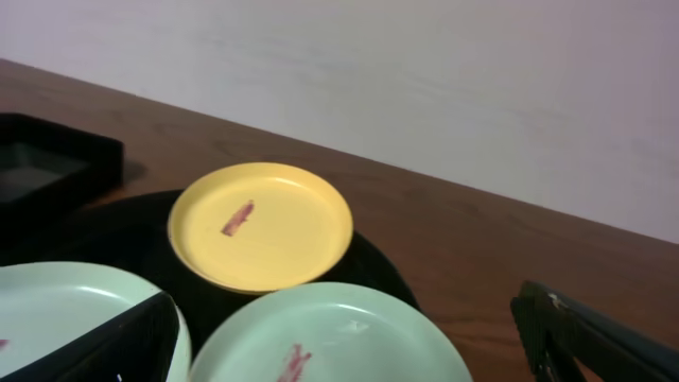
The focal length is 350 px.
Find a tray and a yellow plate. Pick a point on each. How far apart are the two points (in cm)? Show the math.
Tray: pixel (114, 235), depth ≈ 32.6 cm
Yellow plate: pixel (265, 254), depth ≈ 33.1 cm
Difference in the image plane ≈ 14.6 cm
Depth difference = 33.1 - 32.6 = 0.5 cm
Total distance = √(difference in the image plane² + depth difference²) = √(14.6² + 0.5²) = 14.6 cm
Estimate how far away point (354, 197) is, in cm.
46.4
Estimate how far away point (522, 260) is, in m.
0.416
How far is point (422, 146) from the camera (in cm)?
57.6
